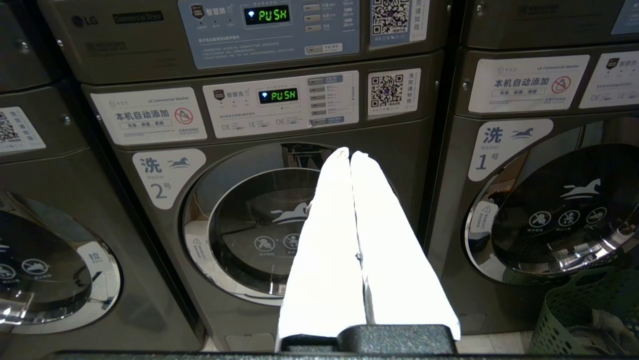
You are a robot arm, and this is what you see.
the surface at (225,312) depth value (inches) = 39.3
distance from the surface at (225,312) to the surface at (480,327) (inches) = 34.1
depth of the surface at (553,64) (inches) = 23.3
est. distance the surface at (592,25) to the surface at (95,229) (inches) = 42.8
